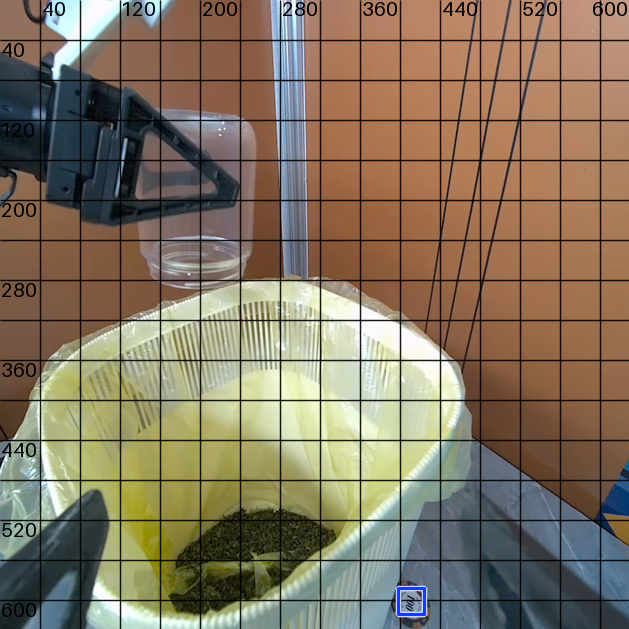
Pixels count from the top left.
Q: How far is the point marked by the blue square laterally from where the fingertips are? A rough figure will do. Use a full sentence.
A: Taken left-right from the claw, the point marked by the blue square is located 140 mm to the right.
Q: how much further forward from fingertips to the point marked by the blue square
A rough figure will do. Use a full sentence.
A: Along the gripper's pointing direction, the point marked by the blue square lies ahead of the fingertips by 149 mm.
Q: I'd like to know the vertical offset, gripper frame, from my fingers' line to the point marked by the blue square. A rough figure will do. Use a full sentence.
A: In the eye-in-hand camera, the up/down gap between the gripper's aim and the point marked by the blue square is 351 mm down.
